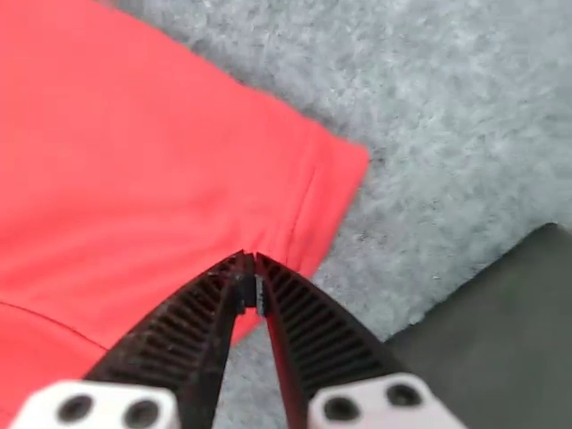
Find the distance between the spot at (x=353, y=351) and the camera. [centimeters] 9.0 cm
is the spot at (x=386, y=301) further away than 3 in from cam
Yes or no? Yes
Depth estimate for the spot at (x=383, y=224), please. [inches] 6.7 in
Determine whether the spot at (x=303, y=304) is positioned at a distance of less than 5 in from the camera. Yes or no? Yes
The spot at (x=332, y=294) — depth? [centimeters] 18.0 cm
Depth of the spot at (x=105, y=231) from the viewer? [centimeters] 15.7 cm
